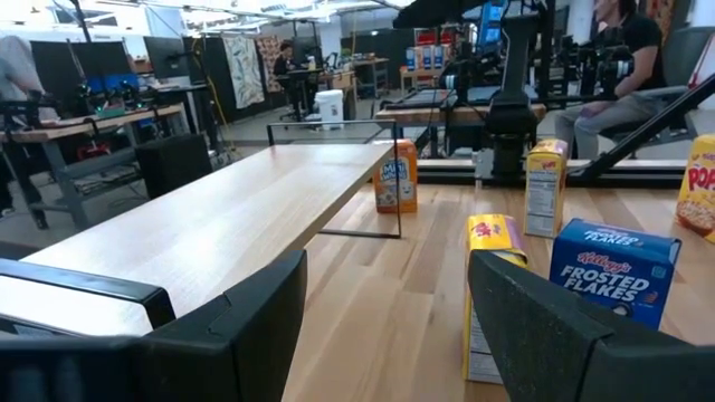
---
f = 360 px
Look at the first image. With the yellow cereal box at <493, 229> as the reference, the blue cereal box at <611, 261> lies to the right in the picture.
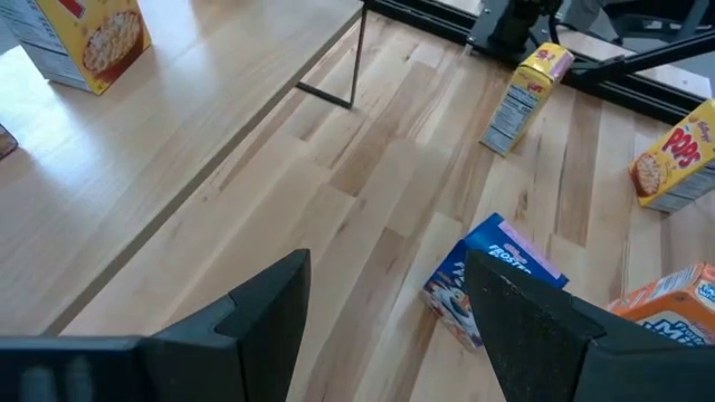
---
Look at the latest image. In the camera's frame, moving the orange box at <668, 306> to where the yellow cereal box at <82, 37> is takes 428 millimeters left, 192 millimeters up and 44 millimeters back.
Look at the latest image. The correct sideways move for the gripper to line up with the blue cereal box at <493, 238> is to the right.
